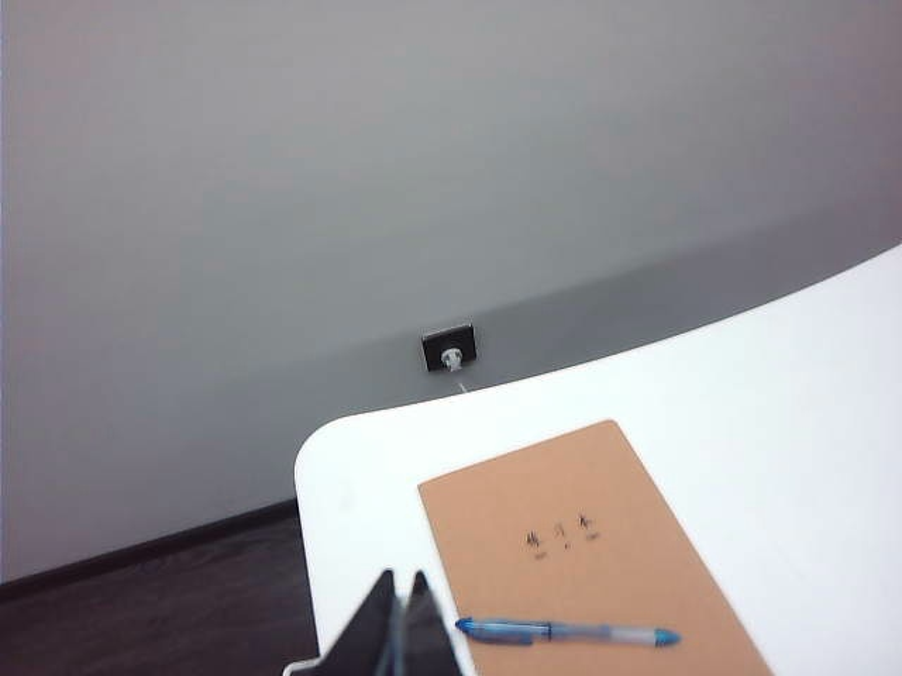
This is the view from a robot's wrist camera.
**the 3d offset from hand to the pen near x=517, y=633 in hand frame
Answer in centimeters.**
4.5cm right, 31.5cm down and 22.7cm forward to get there.

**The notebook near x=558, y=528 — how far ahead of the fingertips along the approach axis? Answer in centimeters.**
Approx. 30.2cm.

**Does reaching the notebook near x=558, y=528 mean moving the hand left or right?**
Right.

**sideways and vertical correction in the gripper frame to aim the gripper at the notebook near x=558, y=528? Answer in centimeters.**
In gripper coordinates, pointing the fingers straight at the notebook near x=558, y=528 calls for a shift of 8.1cm right and 29.2cm down.

